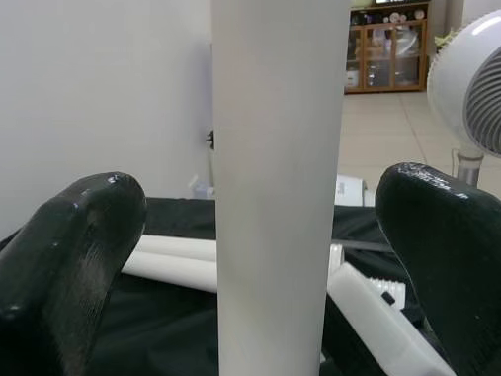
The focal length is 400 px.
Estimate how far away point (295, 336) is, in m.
0.109
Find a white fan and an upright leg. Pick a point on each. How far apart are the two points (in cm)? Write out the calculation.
White fan: pixel (498, 88), depth ≈ 59.1 cm
Upright leg: pixel (276, 118), depth ≈ 9.5 cm
Gap across the image ≈ 41.3 cm
Depth gap = 59.1 - 9.5 = 49.6 cm
Distance = √(gap across the image² + depth gap²) = √(41.3² + 49.6²) = 64.5 cm
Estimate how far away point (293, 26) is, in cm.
8.7
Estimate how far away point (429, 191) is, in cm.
8.3
